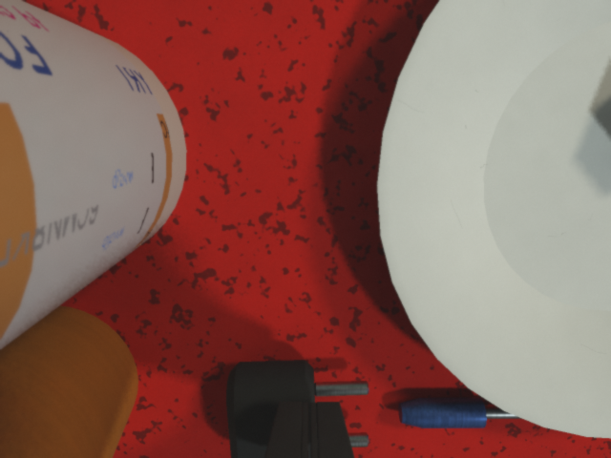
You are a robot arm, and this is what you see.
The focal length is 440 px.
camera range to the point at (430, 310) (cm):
12.4
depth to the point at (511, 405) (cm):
12.9
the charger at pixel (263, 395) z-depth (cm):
13.0
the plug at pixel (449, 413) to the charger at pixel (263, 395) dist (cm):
6.1
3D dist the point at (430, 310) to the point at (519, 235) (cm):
3.8
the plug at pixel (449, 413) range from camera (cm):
14.3
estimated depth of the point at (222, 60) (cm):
12.6
